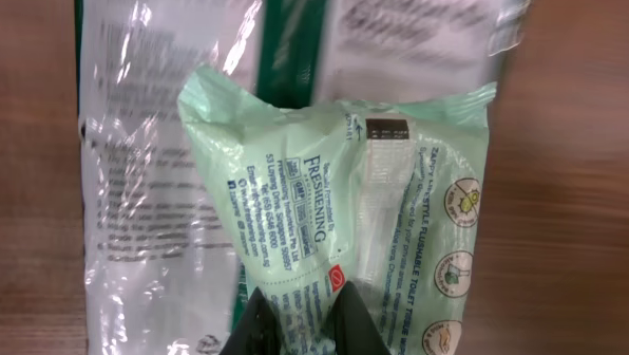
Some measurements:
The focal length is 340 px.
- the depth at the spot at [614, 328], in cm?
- approximately 16.7 cm
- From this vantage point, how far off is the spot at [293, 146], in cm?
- approximately 8.2 cm
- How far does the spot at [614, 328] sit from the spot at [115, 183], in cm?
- approximately 23.2 cm
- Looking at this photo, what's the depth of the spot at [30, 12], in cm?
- approximately 11.1 cm
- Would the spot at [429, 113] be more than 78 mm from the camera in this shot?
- yes
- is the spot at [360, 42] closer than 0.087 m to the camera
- no
